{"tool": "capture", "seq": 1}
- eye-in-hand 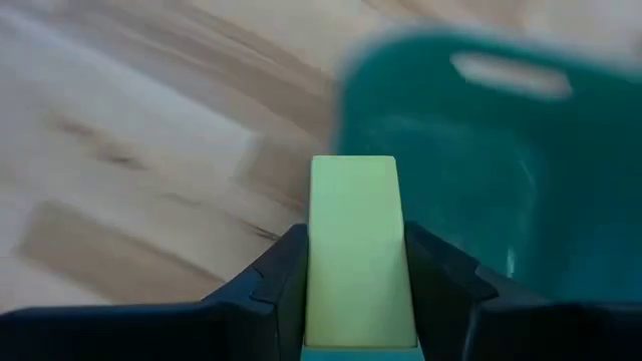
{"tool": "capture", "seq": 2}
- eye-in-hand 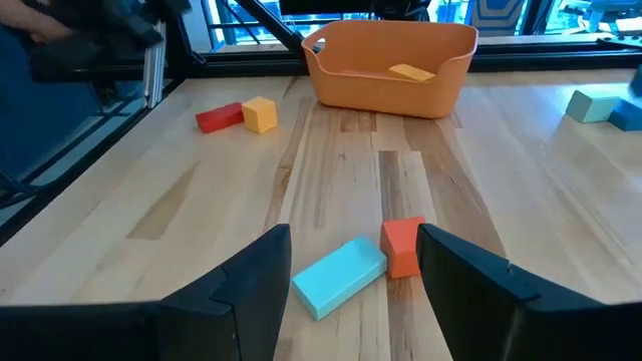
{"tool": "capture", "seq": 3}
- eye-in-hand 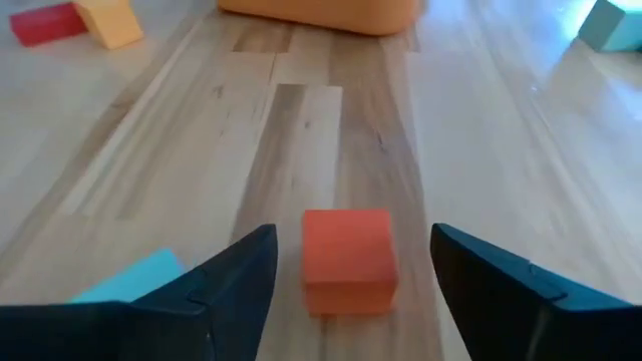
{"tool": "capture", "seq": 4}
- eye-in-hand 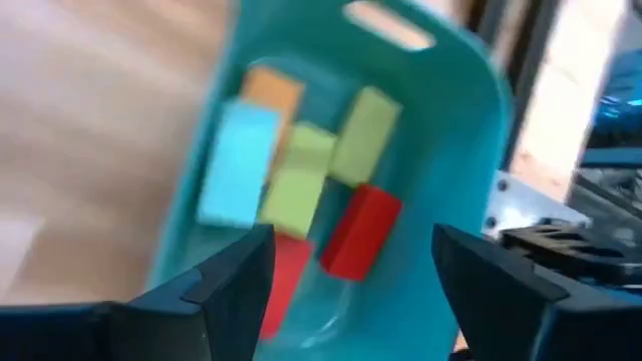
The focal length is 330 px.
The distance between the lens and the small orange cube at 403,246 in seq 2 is 211 mm.
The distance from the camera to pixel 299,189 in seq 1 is 194 mm.
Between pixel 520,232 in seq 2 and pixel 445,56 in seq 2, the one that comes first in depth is pixel 520,232 in seq 2.
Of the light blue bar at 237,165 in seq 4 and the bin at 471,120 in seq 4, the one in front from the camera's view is the light blue bar.
